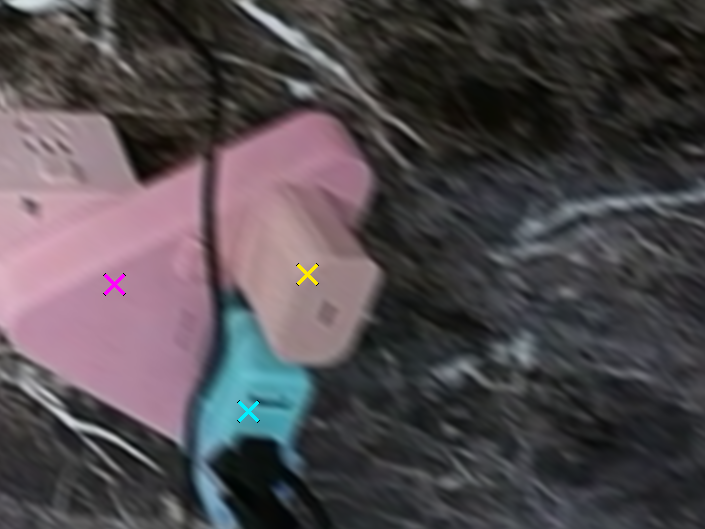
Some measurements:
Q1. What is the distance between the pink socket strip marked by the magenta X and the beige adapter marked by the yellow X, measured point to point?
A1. Roughly 7.0 centimetres.

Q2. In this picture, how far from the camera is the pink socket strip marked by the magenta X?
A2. It's 33.2 centimetres away.

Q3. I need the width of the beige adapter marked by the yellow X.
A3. Approximately 4.5 centimetres.

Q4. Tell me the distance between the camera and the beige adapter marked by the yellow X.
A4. Roughly 30.1 centimetres from the viewpoint.

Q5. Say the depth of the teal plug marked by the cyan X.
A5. The depth is 33.0 centimetres.

